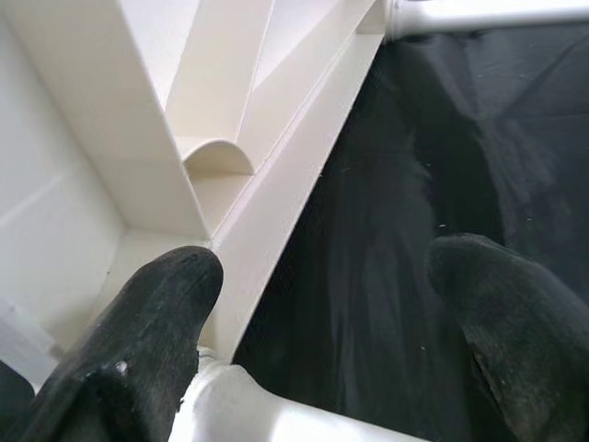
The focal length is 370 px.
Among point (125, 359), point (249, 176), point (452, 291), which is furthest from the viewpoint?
point (249, 176)

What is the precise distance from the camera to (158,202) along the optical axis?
11.2cm

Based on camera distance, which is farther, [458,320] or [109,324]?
[458,320]

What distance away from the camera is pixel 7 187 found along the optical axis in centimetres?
8.0

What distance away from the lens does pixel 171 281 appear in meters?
0.075

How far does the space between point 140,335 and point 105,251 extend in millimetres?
59

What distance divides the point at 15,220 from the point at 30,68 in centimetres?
3.5

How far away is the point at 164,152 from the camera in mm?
95

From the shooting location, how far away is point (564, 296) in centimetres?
6.6

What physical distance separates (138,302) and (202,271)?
2.1cm

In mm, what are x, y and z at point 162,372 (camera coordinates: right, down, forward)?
(-24, 28, 68)

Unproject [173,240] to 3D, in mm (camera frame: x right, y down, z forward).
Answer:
(-41, 8, 125)

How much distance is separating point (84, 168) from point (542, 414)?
11.7 centimetres

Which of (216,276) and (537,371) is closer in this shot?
(537,371)

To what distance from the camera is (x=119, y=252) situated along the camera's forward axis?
11.5cm

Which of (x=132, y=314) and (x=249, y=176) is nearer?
(x=132, y=314)

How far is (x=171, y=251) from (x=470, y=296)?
68 millimetres

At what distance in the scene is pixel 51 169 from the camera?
3.64 inches

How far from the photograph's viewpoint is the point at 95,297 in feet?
0.339

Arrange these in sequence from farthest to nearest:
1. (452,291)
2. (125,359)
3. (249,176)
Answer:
(249,176)
(452,291)
(125,359)

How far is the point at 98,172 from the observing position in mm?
106

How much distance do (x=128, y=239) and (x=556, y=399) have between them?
115 millimetres

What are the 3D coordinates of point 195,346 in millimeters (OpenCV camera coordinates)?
(-23, 30, 86)
